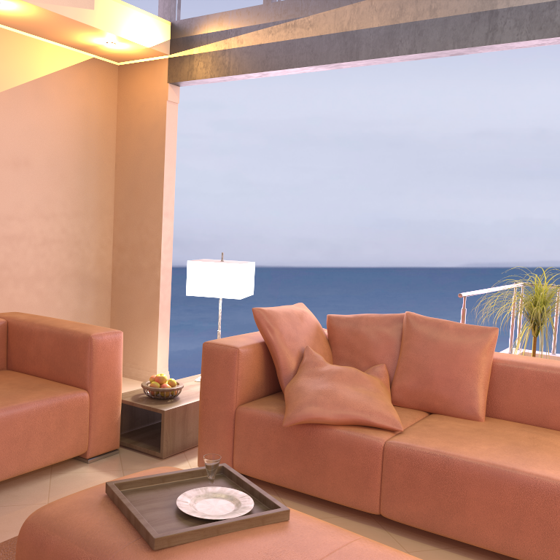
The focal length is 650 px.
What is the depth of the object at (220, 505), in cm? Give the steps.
Opposite edges: (176, 502), (254, 502)
True span ≈ 24.0 cm
Apparent span = 254 - 176 = 78 px
Depth = focal length * true span / apparent span = 650 * 24.0 / 78 = 200.0 cm
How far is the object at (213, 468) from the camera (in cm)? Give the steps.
Opposite edges: (218, 454), (210, 482)
True span ≈ 9.7 cm
Apparent span = sqrt((218 - 210)^2 + (482 - 454)^2) = 29 px
Depth = focal length * true span / apparent span = 650 * 9.7 / 29 = 217.4 cm
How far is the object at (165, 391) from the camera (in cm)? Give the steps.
Opposite edges: (141, 385), (183, 388)
True span ≈ 23.3 cm
Apparent span = sqrt((183 - 141)^2 + (388 - 385)^2) = 42 px
Depth = focal length * true span / apparent span = 650 * 23.3 / 42 = 360.6 cm
